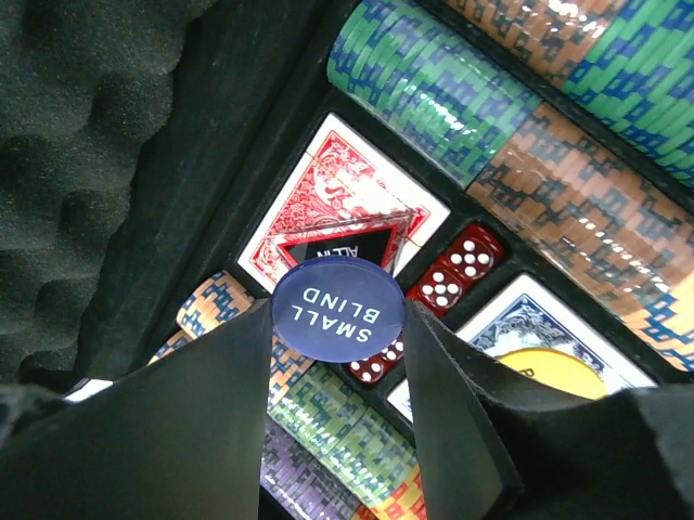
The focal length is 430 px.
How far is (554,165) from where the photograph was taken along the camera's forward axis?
13.2 cm

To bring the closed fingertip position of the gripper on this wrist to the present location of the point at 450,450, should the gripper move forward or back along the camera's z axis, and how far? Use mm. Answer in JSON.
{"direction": "back", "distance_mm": 67}

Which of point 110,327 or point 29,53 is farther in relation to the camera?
point 110,327

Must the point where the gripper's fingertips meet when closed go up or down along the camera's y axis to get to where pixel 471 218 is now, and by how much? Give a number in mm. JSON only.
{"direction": "up", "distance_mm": 35}

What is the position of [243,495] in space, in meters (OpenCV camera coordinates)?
(-0.023, 0.052, 0.094)

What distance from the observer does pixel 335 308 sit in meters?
0.149

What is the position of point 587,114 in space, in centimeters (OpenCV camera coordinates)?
(8.1, -4.9, 14.0)

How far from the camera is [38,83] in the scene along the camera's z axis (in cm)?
11.8

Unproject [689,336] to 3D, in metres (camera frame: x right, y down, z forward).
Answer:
(0.107, 0.023, 0.130)

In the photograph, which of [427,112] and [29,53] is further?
[427,112]

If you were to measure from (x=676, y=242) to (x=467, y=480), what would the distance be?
4.14 inches

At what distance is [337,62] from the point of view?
150 mm

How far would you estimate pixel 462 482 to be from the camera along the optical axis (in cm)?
7.5

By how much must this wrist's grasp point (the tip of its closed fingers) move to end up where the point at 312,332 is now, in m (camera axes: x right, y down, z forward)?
(-0.010, 0.008, 0.004)

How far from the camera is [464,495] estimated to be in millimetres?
76

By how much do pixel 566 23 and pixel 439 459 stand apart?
123mm

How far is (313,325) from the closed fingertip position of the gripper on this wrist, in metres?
0.011

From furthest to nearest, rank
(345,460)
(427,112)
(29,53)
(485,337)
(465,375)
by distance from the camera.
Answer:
(345,460)
(485,337)
(427,112)
(29,53)
(465,375)

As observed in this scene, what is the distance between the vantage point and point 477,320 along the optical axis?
0.579ft

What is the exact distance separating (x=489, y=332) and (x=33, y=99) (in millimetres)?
176

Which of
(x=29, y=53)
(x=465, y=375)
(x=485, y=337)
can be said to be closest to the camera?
(x=465, y=375)

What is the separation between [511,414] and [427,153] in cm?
11.5

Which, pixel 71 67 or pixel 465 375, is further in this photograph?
pixel 71 67

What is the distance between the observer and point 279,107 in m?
0.168

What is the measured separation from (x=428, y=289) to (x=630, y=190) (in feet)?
0.266

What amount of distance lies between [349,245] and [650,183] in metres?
0.108

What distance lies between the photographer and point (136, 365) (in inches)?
9.43
